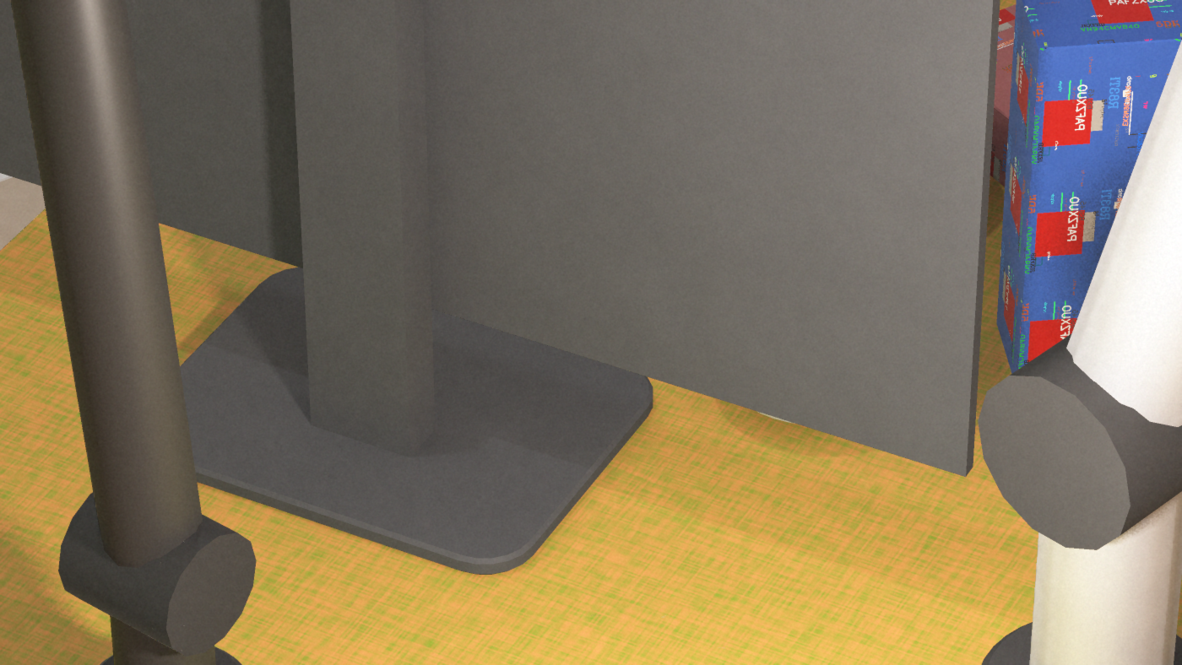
measured depth of point column 416, row 78	2.17 m.
est. distance the monitor at pixel column 563, row 224 to point column 416, row 78	0.10 m.
line length point column 769, row 372 to point column 331, row 372	0.23 m.
depth reading for the monitor at pixel column 563, row 224	2.19 m.
point column 331, row 372 camera distance	2.27 m.
camera-to-point column 707, row 370 distance	2.19 m.
